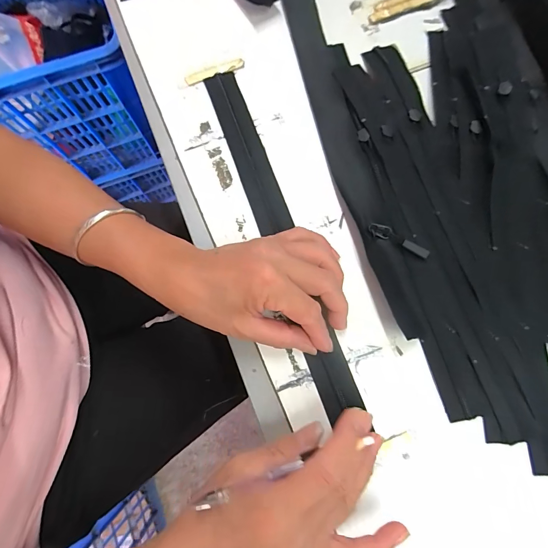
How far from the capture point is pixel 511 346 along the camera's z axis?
0.889ft

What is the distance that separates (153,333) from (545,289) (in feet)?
1.35

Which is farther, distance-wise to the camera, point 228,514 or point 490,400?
point 490,400

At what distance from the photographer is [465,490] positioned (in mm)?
256

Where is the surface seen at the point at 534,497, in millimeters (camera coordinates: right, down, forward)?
(197, 169, 253)

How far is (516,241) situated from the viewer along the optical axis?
29.0 centimetres

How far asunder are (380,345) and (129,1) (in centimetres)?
41.5

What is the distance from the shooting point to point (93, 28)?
0.77 metres

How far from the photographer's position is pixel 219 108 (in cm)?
31.8

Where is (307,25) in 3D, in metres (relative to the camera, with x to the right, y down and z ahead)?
(0.033, -0.246, 0.331)

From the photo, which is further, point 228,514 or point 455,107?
point 455,107

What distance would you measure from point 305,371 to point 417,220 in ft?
0.53

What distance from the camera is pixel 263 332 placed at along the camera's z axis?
0.25m

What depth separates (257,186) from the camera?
0.992 feet

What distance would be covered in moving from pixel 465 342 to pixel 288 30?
1.093 feet

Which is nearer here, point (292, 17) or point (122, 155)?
point (292, 17)

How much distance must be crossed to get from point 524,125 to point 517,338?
0.621ft

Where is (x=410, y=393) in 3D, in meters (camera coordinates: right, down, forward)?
(0.110, 0.096, 0.270)

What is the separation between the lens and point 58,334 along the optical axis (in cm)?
32.0

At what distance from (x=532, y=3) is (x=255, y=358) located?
392 millimetres

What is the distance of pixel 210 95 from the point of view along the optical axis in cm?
32.1

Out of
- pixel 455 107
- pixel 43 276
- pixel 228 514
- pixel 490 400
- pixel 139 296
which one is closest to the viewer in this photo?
pixel 228 514

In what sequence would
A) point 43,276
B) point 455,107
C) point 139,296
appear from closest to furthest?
point 455,107
point 43,276
point 139,296
